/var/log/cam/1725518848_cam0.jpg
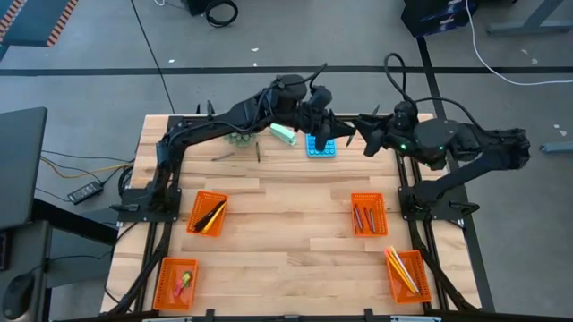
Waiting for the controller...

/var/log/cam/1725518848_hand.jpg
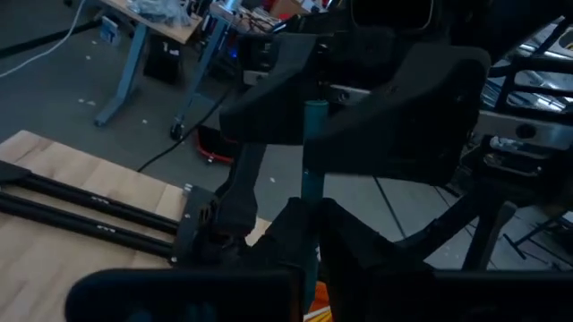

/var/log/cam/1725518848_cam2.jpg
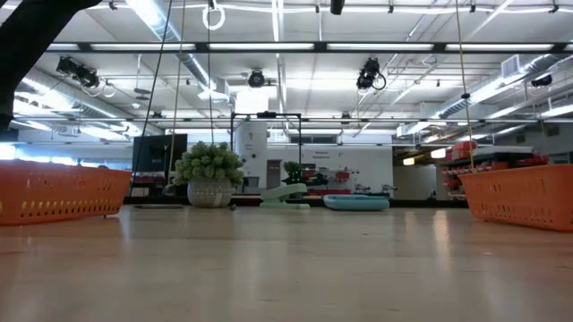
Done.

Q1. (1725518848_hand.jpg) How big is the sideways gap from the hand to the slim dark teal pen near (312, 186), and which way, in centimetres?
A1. 0.2cm to the left

